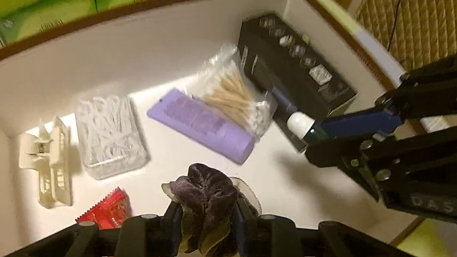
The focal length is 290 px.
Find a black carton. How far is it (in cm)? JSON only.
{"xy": [296, 67], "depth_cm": 24.0}
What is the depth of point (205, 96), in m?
0.300
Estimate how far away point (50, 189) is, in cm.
22.8
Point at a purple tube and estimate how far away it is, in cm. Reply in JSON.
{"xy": [201, 124], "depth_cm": 27.3}
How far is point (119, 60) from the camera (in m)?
0.255
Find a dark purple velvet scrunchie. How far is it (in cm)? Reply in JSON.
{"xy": [209, 198], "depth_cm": 14.3}
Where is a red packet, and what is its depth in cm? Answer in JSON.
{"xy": [105, 208], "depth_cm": 22.8}
